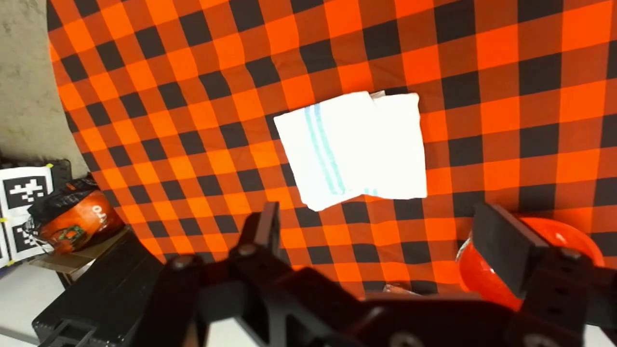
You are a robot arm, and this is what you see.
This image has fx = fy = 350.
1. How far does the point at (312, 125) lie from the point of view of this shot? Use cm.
Maybe 47.8 cm.
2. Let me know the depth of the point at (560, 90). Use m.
Estimated at 0.399 m.
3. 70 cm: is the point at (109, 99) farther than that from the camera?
no
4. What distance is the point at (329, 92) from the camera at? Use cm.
Estimated at 47.5 cm.
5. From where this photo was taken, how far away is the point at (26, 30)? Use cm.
145.9 cm from the camera.
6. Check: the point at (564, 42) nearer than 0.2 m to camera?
no
